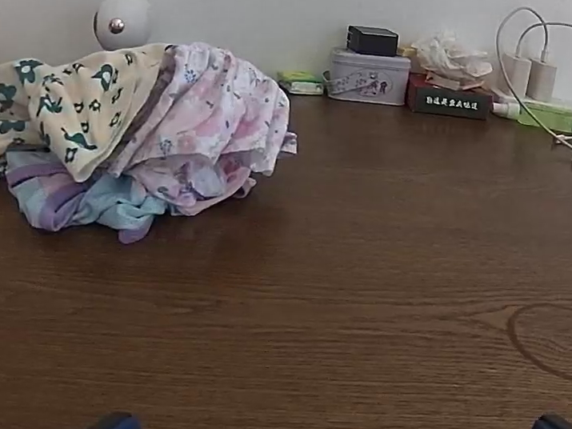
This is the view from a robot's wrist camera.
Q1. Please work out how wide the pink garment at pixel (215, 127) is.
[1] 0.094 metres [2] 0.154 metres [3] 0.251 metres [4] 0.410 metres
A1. 1

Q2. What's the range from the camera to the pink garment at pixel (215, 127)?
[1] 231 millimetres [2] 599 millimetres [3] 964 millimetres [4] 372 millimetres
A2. 4

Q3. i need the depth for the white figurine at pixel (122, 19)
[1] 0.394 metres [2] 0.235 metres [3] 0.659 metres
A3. 3

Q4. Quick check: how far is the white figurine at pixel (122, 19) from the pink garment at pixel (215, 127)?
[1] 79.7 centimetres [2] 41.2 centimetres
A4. 2

